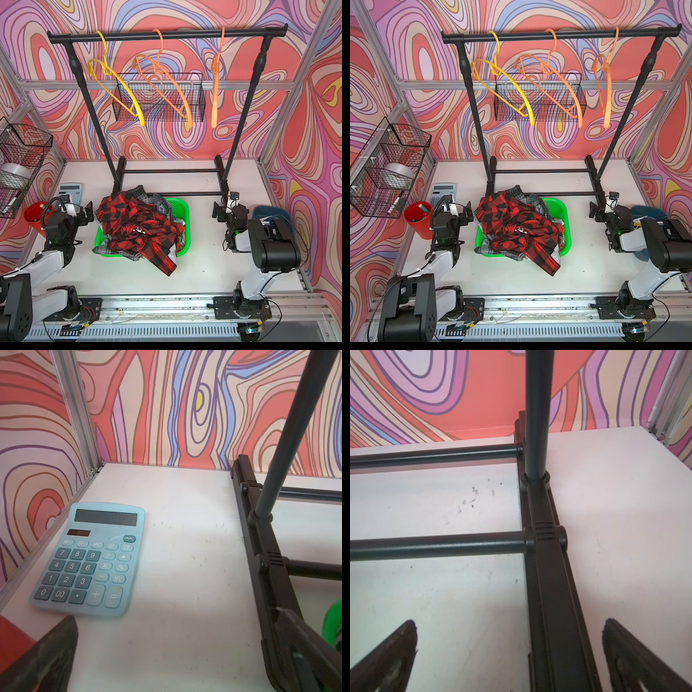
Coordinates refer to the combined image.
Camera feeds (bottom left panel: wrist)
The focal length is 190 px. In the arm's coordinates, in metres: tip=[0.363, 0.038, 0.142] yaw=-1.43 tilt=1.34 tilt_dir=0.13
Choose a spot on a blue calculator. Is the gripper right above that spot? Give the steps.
Blue calculator: pixel (96, 557)
Where the gripper would land: (166, 689)
Offset right in the picture ≈ -0.095 m
Offset up in the picture ≈ 0.125 m
Picture right, in the arm's axes = (cos(yaw), sin(yaw)) = (cos(-1.43), sin(-1.43)) = (0.140, -0.990)
Picture up, in the arm's axes = (-sin(yaw), cos(yaw)) = (0.990, 0.140)
Move = offset right × picture right + offset up × picture up = -0.095 × (0.140, -0.990) + 0.125 × (0.990, 0.140) = (0.110, 0.112) m
New position = tip + move = (0.363, 0.038) + (0.110, 0.112) = (0.473, 0.150) m
Length of the move = √(0.110² + 0.112²) = 0.157 m
Lined up (within 0.02 m)? 0.157 ≥ 0.02, so no
